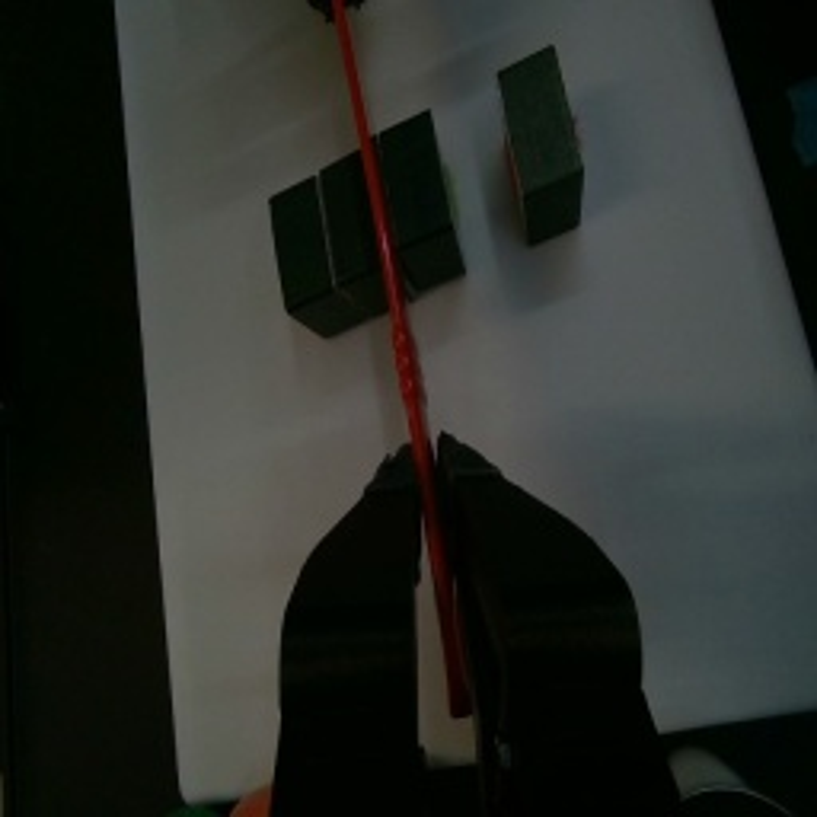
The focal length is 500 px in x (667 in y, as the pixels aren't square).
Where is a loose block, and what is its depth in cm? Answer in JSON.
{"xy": [540, 145], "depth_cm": 16.5}
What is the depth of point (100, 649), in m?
0.248
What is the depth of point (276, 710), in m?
0.214
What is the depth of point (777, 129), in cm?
17.9
